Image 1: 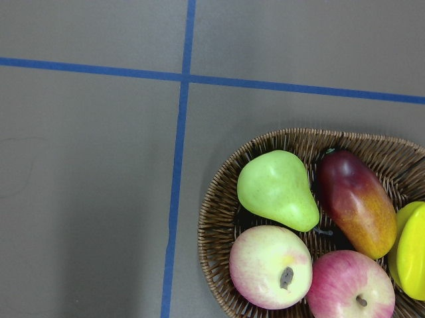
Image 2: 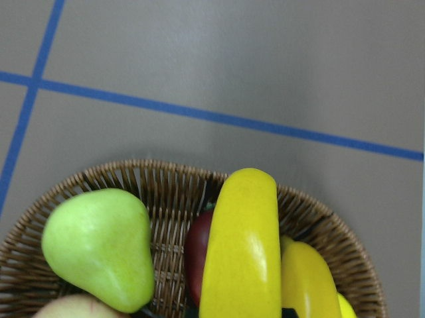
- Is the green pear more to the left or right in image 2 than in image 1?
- Left.
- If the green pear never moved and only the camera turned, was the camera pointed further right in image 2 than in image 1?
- Yes.
